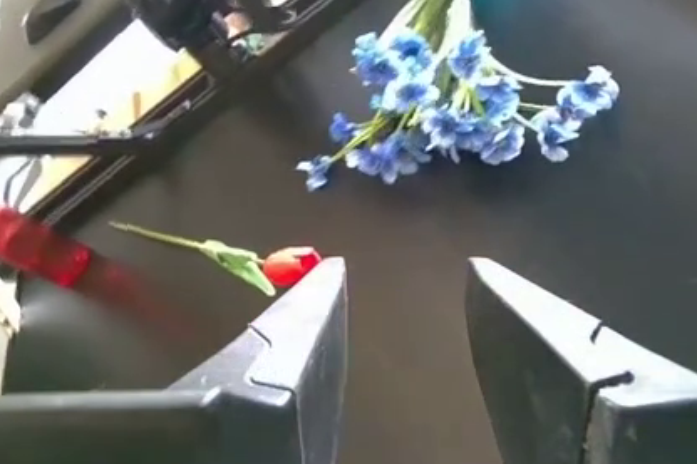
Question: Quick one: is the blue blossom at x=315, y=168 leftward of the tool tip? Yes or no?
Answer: yes

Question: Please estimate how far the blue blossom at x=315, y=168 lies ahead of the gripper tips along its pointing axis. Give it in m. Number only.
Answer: 0.374

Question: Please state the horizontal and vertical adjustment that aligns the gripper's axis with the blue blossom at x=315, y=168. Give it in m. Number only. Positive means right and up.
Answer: -0.057, -0.102

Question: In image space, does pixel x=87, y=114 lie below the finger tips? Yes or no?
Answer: no

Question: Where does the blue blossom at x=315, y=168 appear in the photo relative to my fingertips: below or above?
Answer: above

